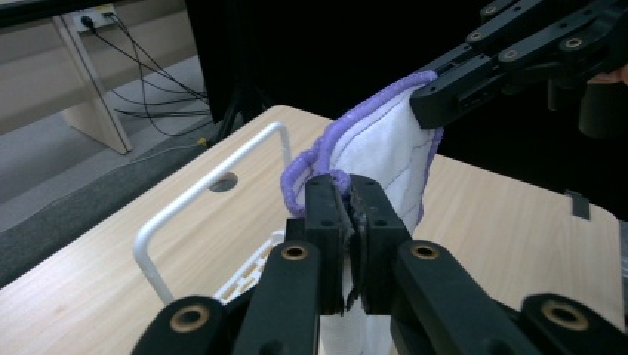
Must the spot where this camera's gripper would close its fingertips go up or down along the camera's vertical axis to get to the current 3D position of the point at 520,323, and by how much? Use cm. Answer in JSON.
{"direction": "down", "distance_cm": 1.8}

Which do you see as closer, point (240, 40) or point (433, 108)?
point (433, 108)

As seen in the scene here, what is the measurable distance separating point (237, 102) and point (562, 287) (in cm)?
139.3

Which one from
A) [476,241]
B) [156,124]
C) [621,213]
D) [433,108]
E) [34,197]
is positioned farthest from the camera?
[156,124]

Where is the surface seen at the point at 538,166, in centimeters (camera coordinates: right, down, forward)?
(64.3, -3.3, 91.5)

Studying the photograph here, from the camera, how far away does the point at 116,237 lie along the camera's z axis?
429 mm

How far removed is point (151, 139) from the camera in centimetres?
170.0

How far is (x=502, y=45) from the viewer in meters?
0.166

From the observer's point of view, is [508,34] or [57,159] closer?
[508,34]

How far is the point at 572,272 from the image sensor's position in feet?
1.239

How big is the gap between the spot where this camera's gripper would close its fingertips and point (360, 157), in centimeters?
3.0

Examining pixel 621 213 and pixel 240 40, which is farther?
pixel 240 40

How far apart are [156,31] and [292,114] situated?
1215 mm

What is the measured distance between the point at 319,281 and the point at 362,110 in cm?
10.5

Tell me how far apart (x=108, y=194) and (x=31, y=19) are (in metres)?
0.787

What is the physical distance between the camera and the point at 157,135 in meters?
1.730

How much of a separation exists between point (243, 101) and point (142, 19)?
0.559m

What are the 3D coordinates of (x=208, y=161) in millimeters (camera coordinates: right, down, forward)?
(-181, -27, 550)

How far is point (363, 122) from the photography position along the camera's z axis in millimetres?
147

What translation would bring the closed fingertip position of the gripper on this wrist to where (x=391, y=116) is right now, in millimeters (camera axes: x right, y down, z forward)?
(27, -37, 38)

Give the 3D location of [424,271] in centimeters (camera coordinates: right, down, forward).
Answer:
(2.1, 1.8, 6.2)

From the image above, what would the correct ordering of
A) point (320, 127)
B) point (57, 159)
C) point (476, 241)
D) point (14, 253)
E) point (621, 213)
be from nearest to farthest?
point (476, 241) → point (320, 127) → point (621, 213) → point (14, 253) → point (57, 159)

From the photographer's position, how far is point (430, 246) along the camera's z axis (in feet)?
0.232

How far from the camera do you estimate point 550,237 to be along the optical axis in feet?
1.368

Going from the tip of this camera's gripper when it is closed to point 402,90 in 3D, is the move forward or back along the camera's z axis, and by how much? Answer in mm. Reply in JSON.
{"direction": "forward", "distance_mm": 45}

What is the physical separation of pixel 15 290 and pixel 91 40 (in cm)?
129.2

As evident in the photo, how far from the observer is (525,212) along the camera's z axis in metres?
0.451
